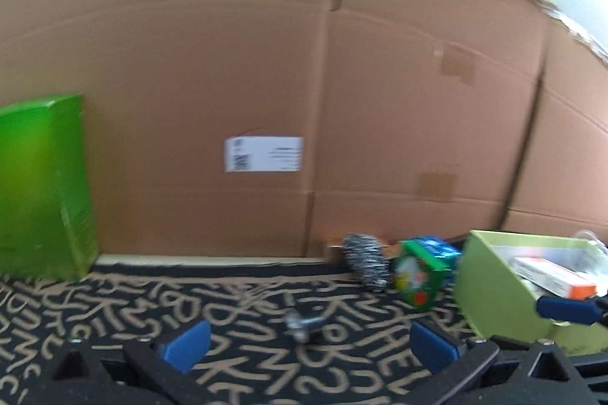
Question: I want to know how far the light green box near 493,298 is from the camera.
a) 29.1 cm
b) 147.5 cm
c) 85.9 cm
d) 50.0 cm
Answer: a

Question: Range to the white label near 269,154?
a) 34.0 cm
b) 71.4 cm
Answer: a

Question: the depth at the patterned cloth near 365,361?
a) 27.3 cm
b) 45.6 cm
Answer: a

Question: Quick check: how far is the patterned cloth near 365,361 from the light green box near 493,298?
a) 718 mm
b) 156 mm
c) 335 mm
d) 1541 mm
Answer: b

